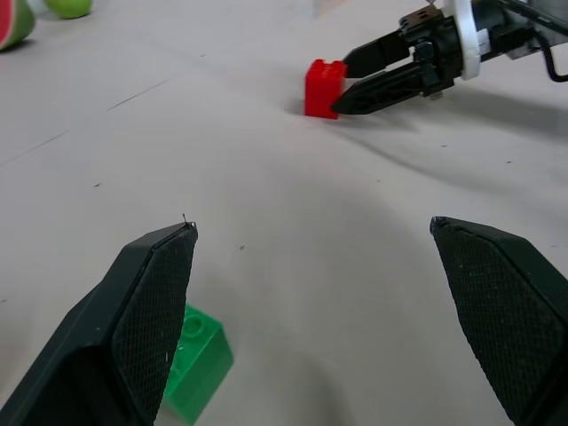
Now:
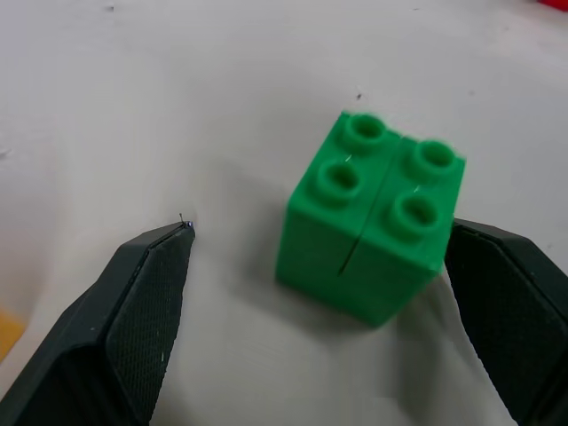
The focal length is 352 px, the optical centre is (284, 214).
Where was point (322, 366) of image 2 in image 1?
out of view
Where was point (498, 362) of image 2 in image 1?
on the gripper
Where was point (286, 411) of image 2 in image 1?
out of view
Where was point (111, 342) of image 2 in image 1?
on the gripper
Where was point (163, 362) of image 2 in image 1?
on the gripper
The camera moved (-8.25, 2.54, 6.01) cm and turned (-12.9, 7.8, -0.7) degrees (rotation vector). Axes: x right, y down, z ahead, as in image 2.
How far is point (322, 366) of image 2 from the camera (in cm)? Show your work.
Same point in image 1: out of view, so can't triangulate
Estimated depth ≈ 8.8 cm
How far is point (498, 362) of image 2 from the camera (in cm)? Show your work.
Same point in image 1: it moves with the camera, so can't triangulate
Estimated depth ≈ 7.1 cm
